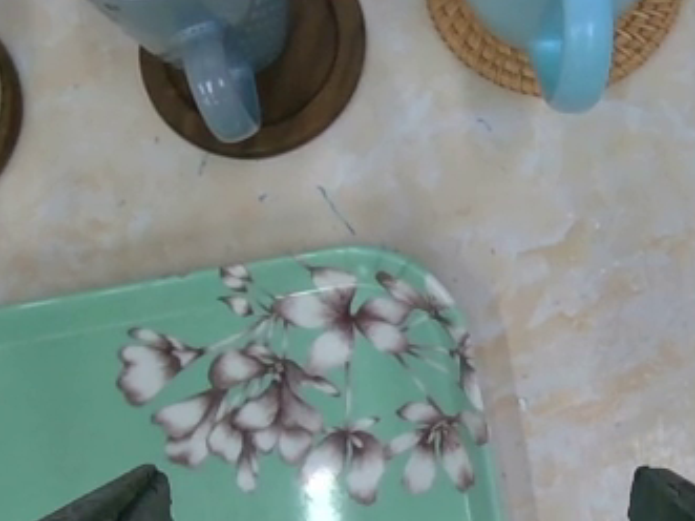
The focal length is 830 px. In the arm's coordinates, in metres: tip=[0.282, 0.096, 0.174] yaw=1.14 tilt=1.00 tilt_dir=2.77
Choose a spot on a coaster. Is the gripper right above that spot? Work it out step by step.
Coaster: pixel (641, 30)
Spot straight below the gripper: (446, 487)
Error right in the picture: about 0.073 m
Error up in the picture: about 0.171 m
Picture right, in the arm's axes = (cos(yaw), sin(yaw)) = (cos(1.14), sin(1.14)) = (0.418, 0.909)
Picture up, in the arm's axes = (-sin(yaw), cos(yaw)) = (-0.909, 0.418)
Move = error right * picture right + error up * picture up = 0.073 * (0.418, 0.909) + 0.171 * (-0.909, 0.418) = (-0.125, 0.138) m
Target = tip + move = (0.282, 0.096) + (-0.125, 0.138) = (0.157, 0.234) m
Distance to move = sqrt((-0.125)^2 + 0.138^2) = 0.186 m
Lined up (within 0.02 m)? 0.186 >= 0.02, so no
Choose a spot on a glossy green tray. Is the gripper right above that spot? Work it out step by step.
Glossy green tray: pixel (301, 391)
Spot straight below the gripper: (446, 487)
Error right in the picture: about -0.054 m
Error up in the picture: about 0.034 m
Picture right, in the arm's axes = (cos(yaw), sin(yaw)) = (cos(1.14), sin(1.14)) = (0.418, 0.909)
Picture up, in the arm's axes = (-sin(yaw), cos(yaw)) = (-0.909, 0.418)
Move = error right * picture right + error up * picture up = -0.054 * (0.418, 0.909) + 0.034 * (-0.909, 0.418) = (-0.053, -0.035) m
Target = tip + move = (0.282, 0.096) + (-0.053, -0.035) = (0.229, 0.061) m
Distance to move = sqrt((-0.053)^2 + (-0.035)^2) = 0.064 m
Lined up (within 0.02 m)? 0.064 >= 0.02, so no
